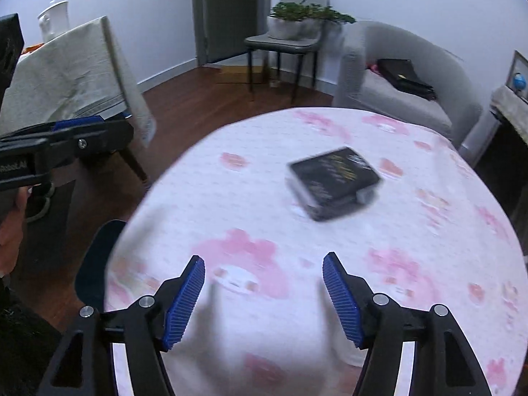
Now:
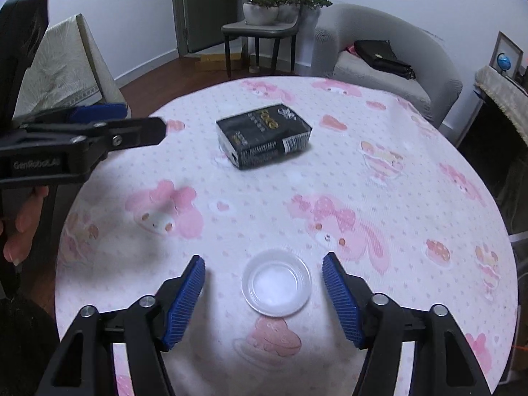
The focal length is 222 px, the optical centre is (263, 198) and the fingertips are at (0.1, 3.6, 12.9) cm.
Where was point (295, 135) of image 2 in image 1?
[368, 186]
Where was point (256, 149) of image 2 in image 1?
[335, 202]
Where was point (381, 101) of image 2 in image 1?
[425, 141]
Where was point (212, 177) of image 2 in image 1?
[290, 229]
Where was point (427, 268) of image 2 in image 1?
[468, 308]
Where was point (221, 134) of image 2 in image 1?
[297, 180]
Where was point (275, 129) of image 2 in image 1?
[351, 180]
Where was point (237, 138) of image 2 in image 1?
[317, 190]
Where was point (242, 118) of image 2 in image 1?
[315, 163]
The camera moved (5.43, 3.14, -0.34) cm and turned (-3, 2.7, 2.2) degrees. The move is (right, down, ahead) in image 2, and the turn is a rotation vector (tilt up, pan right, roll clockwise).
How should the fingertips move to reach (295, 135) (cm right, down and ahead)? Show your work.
Match in image 1: (368, 186)
Lens distortion: too large to triangulate
Depth by eye ≈ 18.0 cm
Right of the camera ≈ 2.7 cm
Down from the camera ≈ -5.4 cm
Offset = (right, down, depth) - fingertips = (2.7, -5.4, 18.0) - (0.1, 3.6, 12.9) = (2.6, -9.0, 5.1) cm
Between the fingers? no
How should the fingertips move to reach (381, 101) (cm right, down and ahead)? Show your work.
Match in image 1: (425, 141)
Lens distortion: too large to triangulate
Depth by eye ≈ 25.7 cm
Right of the camera ≈ 16.4 cm
Down from the camera ≈ -13.6 cm
Offset = (right, down, depth) - fingertips = (16.4, -13.6, 25.7) - (0.1, 3.6, 12.9) = (16.3, -17.2, 12.8) cm
Between the fingers? no
